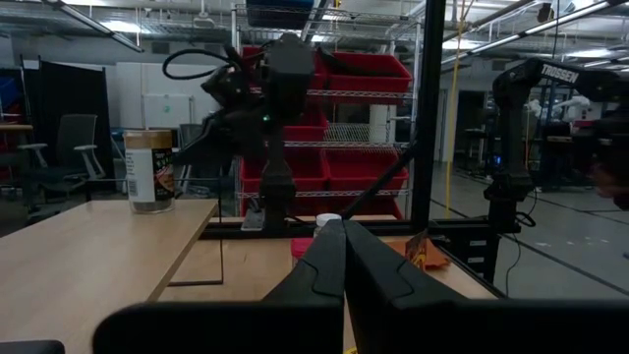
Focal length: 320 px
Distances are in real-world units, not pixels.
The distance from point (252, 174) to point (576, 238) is 3.3m.
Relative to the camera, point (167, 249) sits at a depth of 0.3m.
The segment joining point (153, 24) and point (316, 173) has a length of 3.8m.
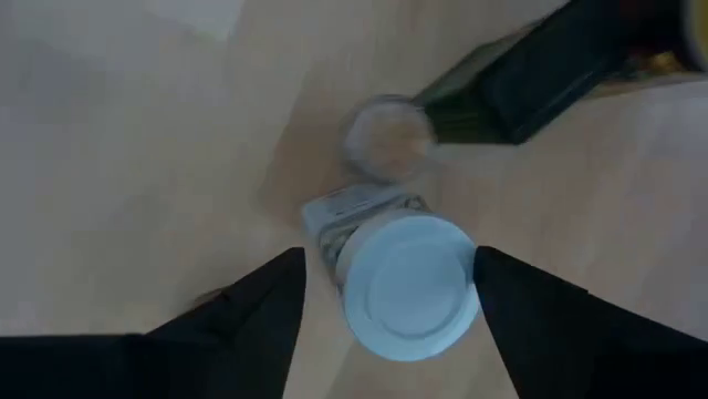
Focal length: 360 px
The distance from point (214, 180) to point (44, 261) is 0.1m.
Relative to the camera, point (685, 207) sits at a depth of 0.2m.
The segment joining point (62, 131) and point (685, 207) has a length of 0.4m.
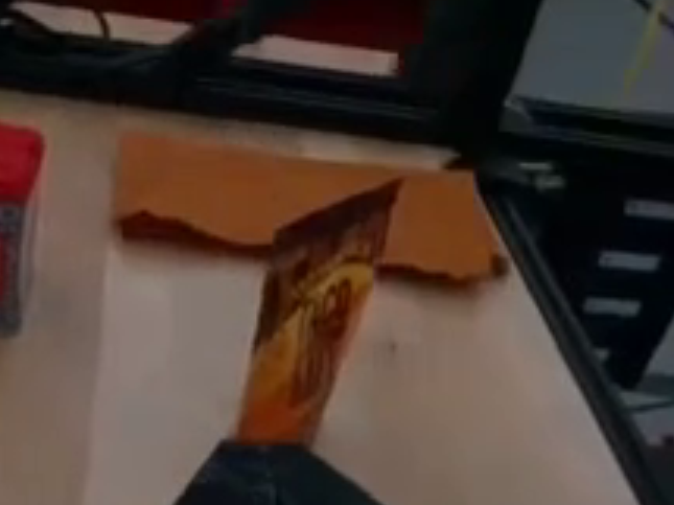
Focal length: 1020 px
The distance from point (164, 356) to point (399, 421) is 0.1m.
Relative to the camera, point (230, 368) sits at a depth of 0.5m.
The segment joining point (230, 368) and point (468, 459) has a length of 0.1m.
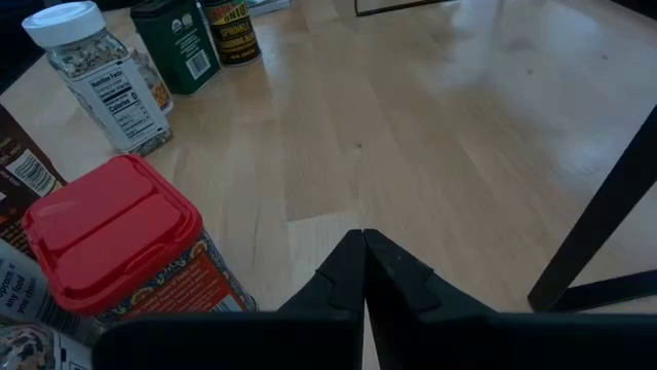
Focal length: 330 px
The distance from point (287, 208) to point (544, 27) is 0.3m.
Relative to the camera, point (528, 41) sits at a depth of 0.3m.
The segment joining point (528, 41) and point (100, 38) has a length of 0.4m.
